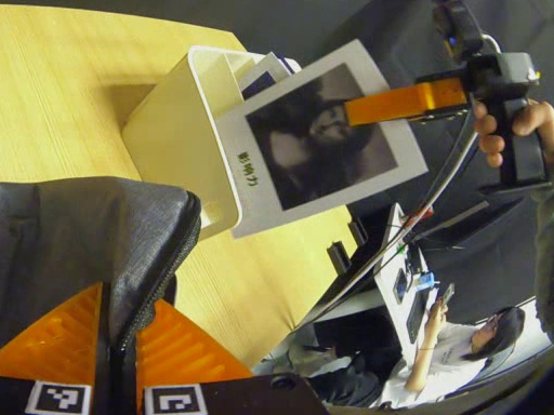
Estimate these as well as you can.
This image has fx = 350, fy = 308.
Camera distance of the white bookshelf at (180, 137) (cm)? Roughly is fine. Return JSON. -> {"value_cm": 42}
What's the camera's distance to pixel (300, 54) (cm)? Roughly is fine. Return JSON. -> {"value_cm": 142}
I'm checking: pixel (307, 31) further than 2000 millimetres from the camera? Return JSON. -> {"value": false}
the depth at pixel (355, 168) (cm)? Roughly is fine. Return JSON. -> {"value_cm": 41}
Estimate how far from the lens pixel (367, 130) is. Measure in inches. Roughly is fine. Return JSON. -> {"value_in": 15}
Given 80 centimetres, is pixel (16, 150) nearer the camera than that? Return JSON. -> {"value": true}
